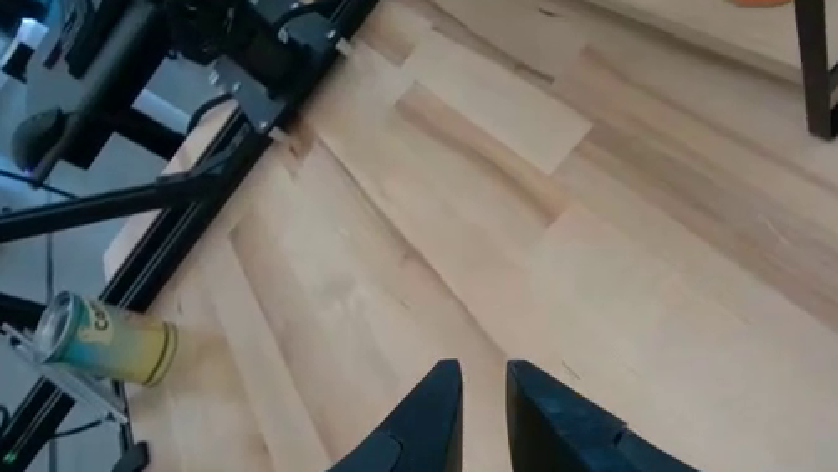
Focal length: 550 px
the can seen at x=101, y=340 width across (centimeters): 6.3
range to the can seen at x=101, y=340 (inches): 18.9
